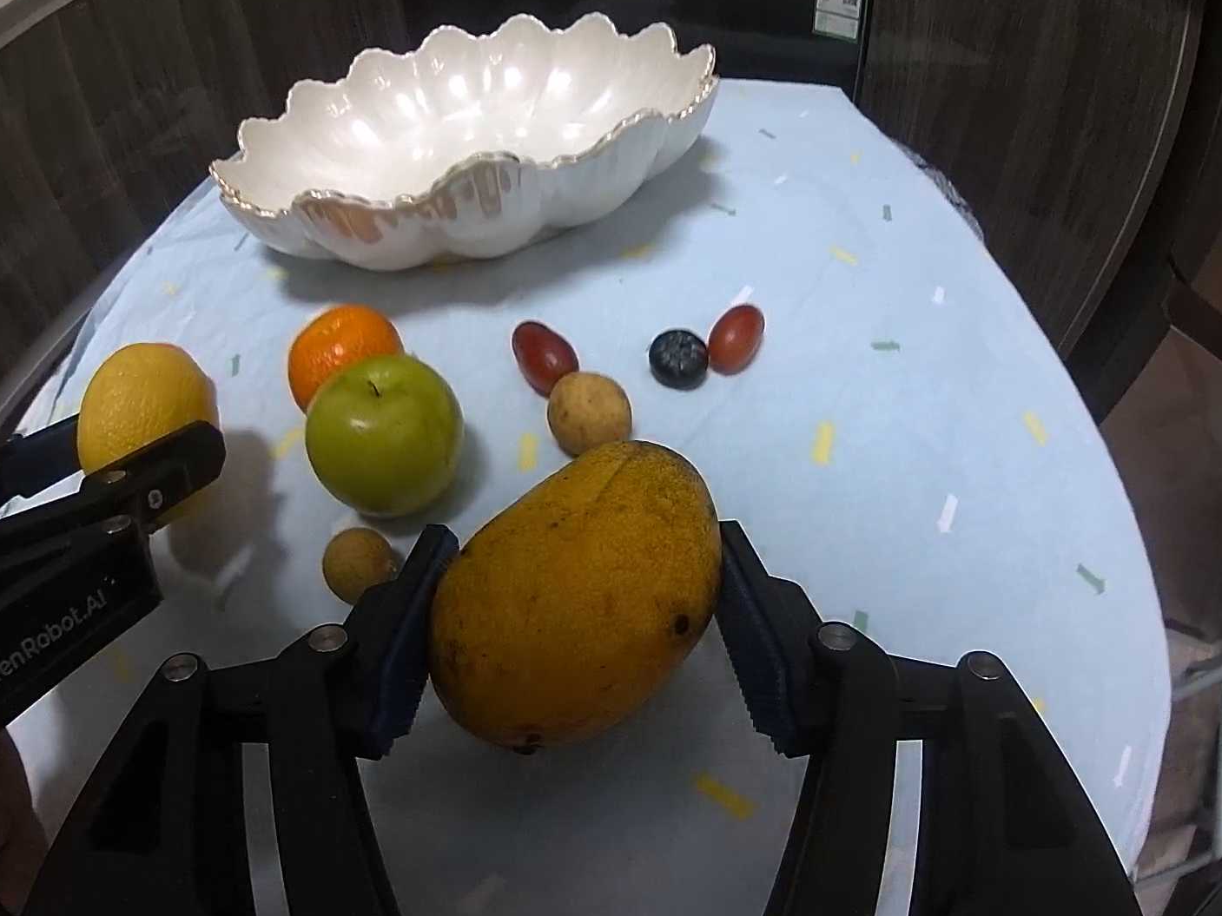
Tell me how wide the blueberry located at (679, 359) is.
The span of the blueberry located at (679, 359) from edge to edge is 2.1 centimetres.

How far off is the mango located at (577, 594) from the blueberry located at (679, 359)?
Straight-line distance, the blueberry located at (679, 359) to the mango located at (577, 594): 11.0 centimetres.

